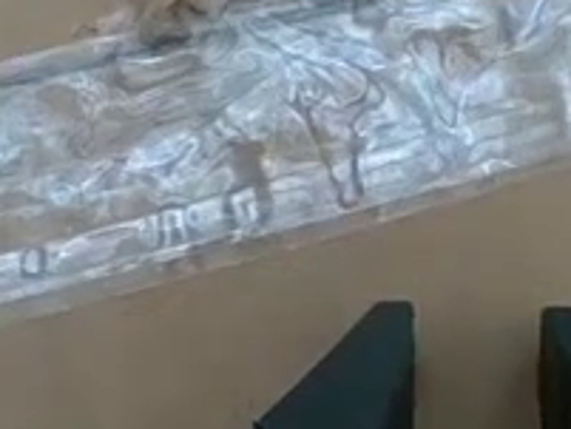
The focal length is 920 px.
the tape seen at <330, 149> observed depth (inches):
5
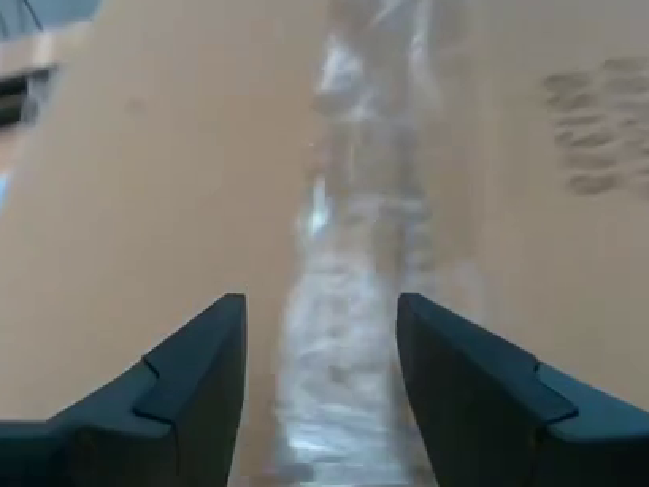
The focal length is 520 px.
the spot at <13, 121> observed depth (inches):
23
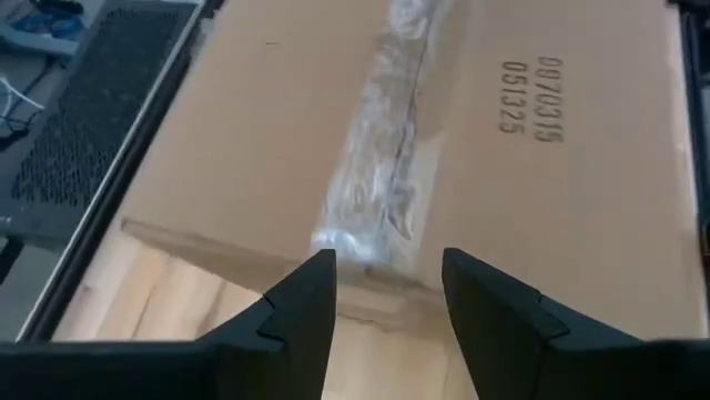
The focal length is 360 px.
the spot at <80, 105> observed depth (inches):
28
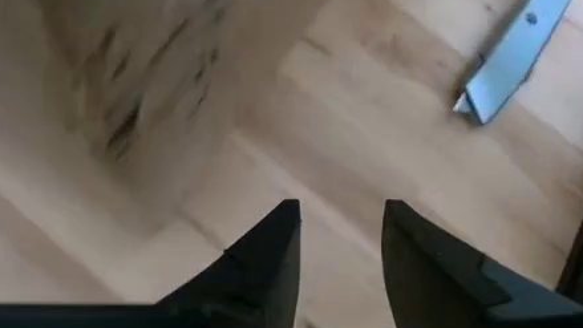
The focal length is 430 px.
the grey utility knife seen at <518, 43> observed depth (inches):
10
